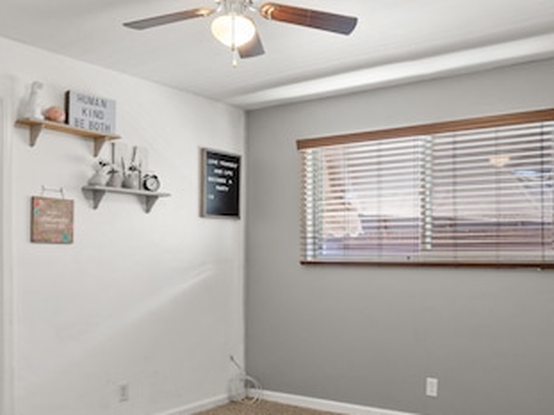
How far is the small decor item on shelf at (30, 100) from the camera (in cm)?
341.4
